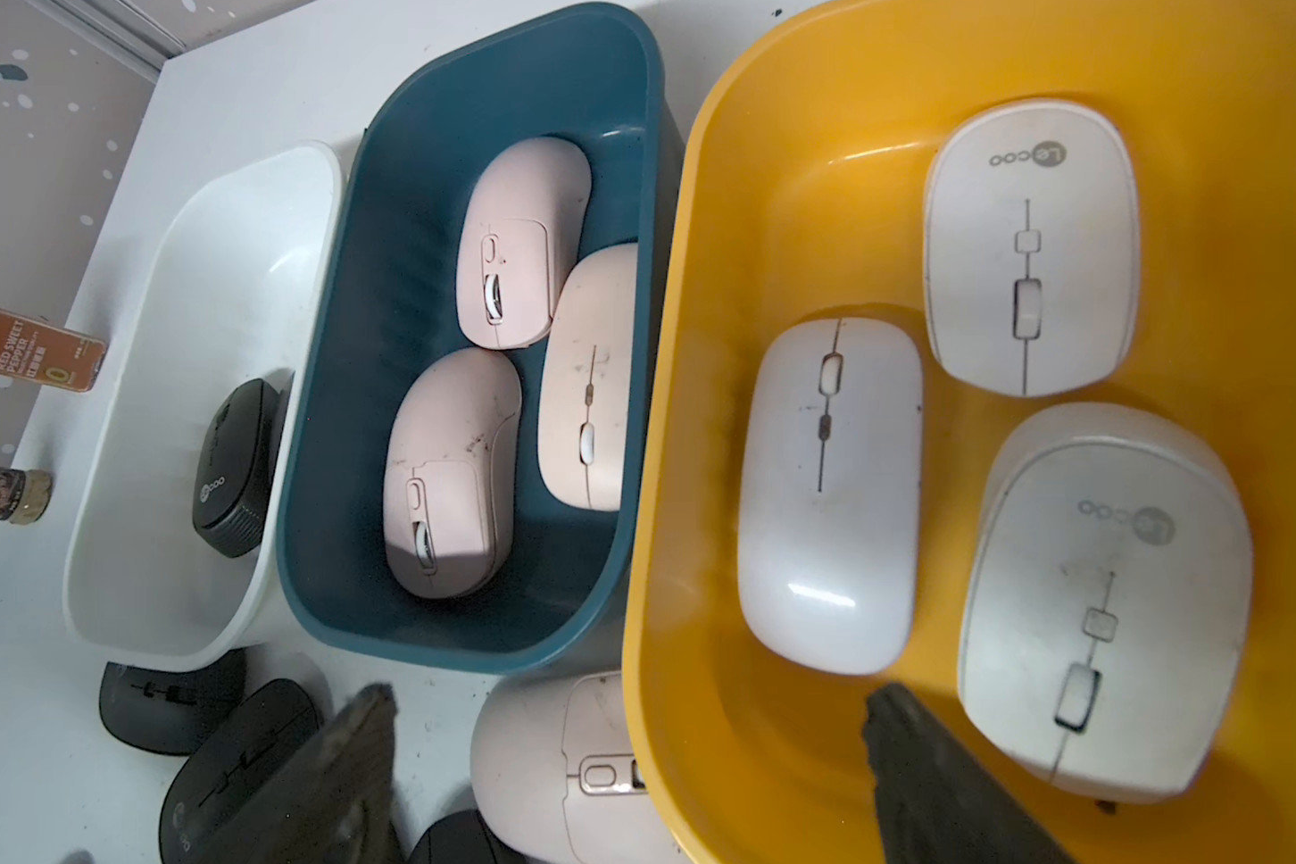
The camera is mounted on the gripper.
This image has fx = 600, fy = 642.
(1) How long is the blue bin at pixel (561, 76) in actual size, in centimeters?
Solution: 24.5
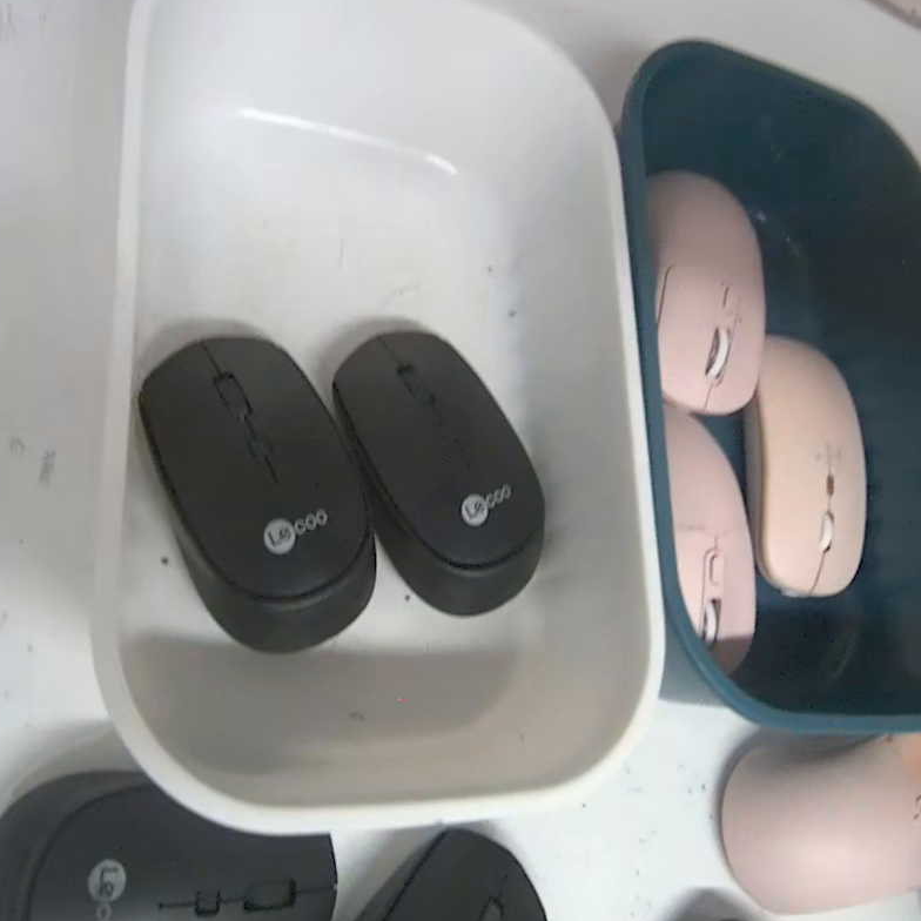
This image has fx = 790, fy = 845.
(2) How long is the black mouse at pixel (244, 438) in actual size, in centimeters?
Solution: 9.8
